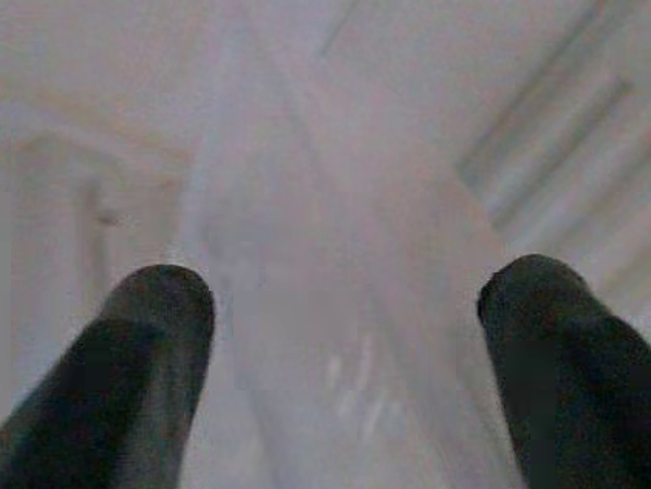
Point x=490, y=331 is how far from the camera?
9.9 centimetres
What's the depth to point x=152, y=393?
6.7 centimetres
Tell me how far into the scene point x=602, y=352 sits, measured from the camera.
7.1 centimetres
Find the distance between point x=152, y=393 and point x=602, y=352.
5.1 centimetres
